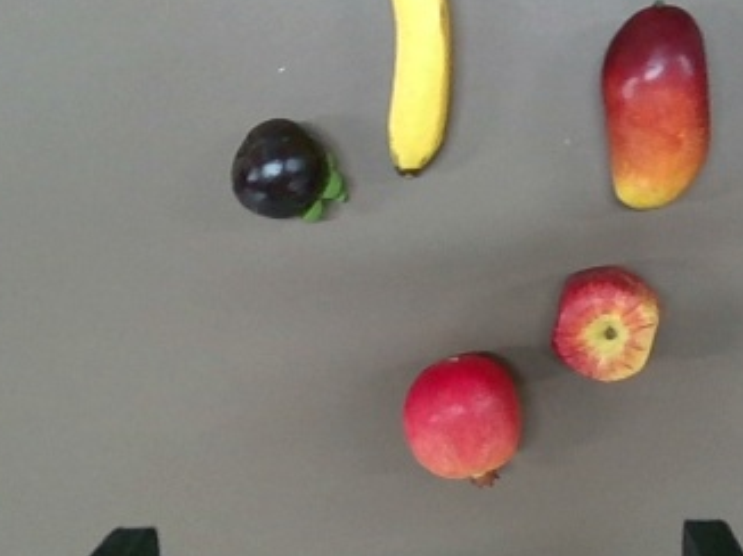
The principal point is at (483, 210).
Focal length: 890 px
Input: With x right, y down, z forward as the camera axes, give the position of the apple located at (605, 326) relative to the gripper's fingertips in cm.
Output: 8.3, 0.8, 36.7
